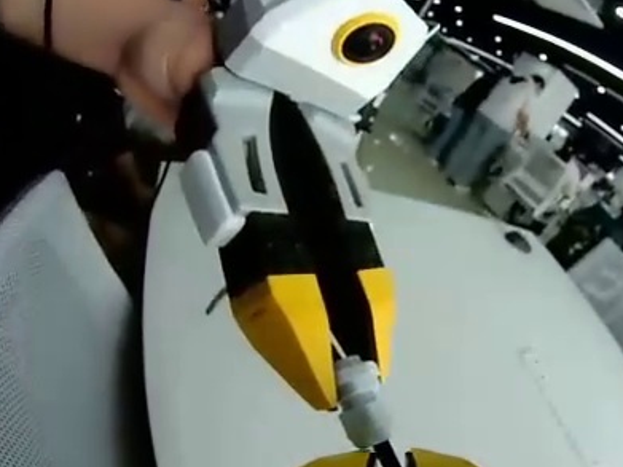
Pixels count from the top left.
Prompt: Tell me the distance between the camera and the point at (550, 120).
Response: Approx. 391.8 cm

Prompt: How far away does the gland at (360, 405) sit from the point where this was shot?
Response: Approx. 10.3 cm

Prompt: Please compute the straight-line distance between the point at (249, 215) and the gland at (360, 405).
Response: Approx. 7.3 cm

